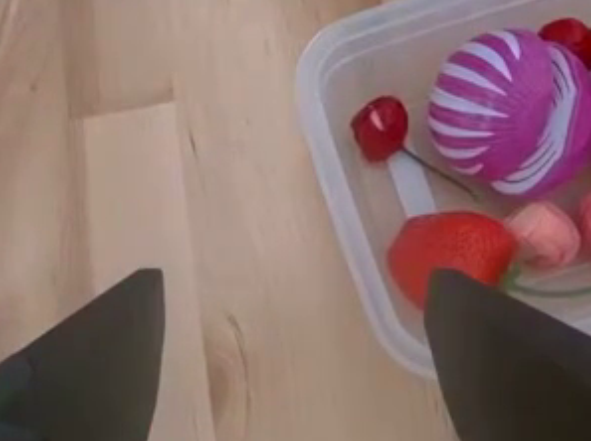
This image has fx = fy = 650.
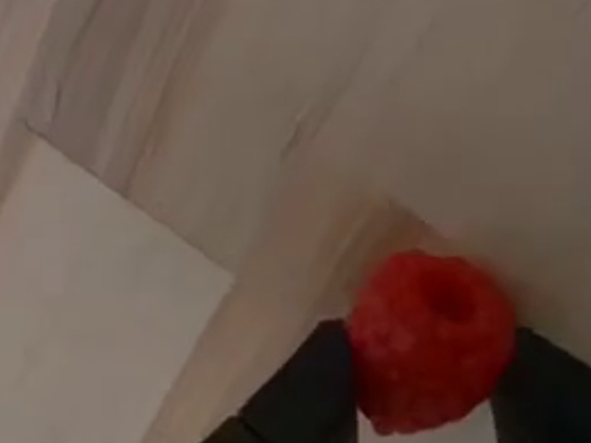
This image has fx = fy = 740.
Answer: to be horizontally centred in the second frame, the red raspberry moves left.
